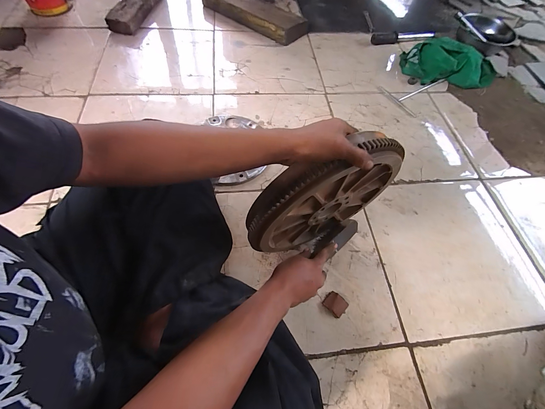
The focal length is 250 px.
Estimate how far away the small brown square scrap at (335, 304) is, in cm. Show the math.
Edge pixels: (326, 294), (344, 312)
Real span ≈ 5.8 cm
Span in pixels = √((344 - 326)² + (312 - 294)²) = 25 px
Depth = focal length × real span / span in pixels = 250 × 5.8 / 25 = 58.0 cm
